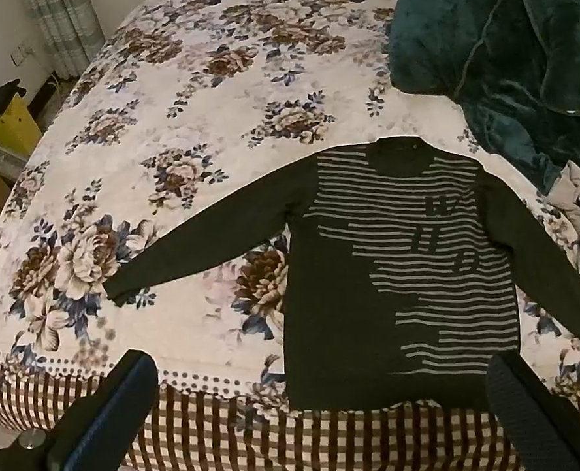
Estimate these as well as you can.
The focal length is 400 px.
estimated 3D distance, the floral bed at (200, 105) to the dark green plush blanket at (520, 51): 90.4 cm
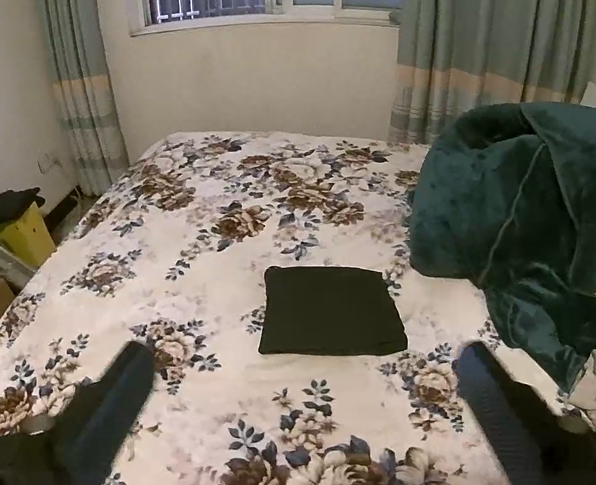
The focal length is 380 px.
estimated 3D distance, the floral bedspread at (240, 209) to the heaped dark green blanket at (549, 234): 89.4 cm
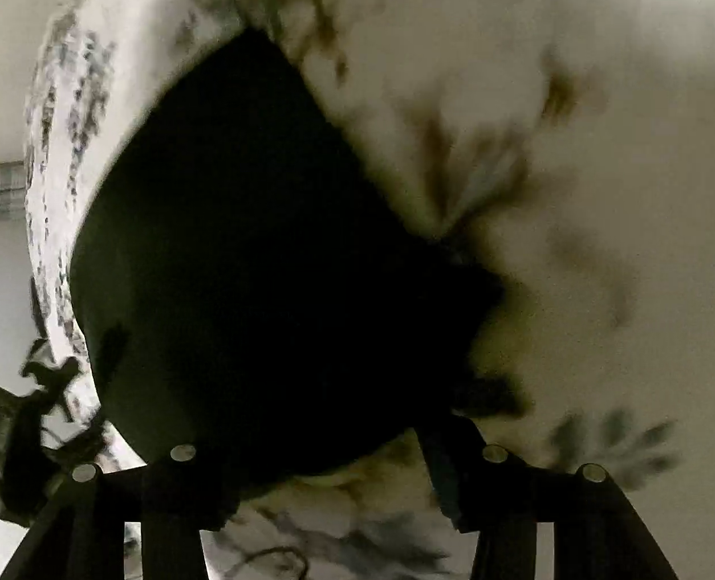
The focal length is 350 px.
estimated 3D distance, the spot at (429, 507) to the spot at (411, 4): 28.1 cm
